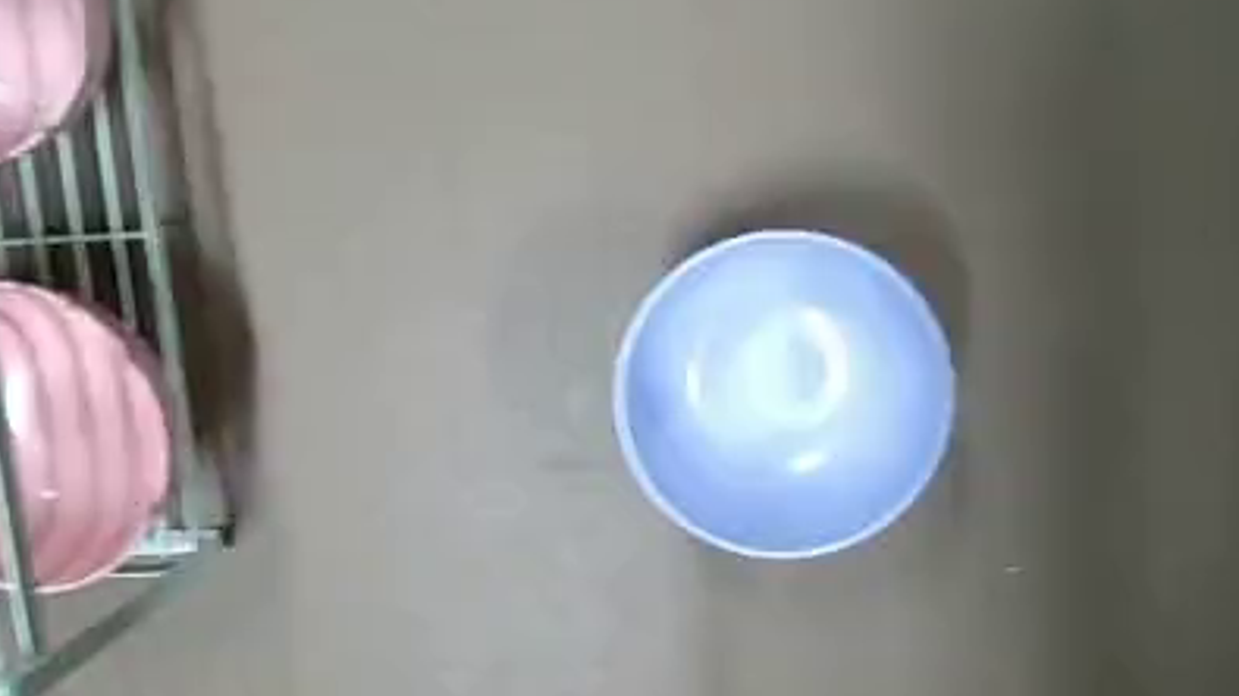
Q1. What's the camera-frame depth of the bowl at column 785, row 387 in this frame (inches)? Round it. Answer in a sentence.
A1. The bowl at column 785, row 387 appears at a camera distance of 21in.

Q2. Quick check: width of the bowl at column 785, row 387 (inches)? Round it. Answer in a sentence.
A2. The real-world width of the bowl at column 785, row 387 is close to 6in.

